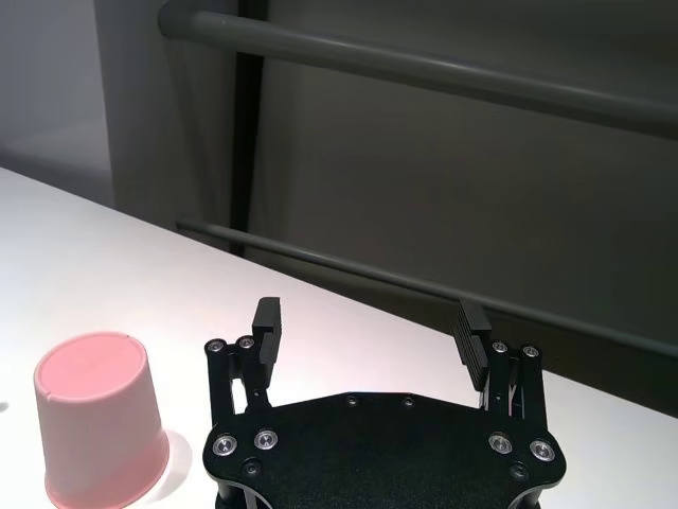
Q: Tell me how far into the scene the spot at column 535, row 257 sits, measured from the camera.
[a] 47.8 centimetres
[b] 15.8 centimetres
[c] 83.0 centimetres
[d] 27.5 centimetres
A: [c]
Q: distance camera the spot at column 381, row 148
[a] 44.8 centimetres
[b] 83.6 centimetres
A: [b]
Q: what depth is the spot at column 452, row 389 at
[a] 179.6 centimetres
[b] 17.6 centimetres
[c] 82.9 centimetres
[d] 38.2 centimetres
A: [d]
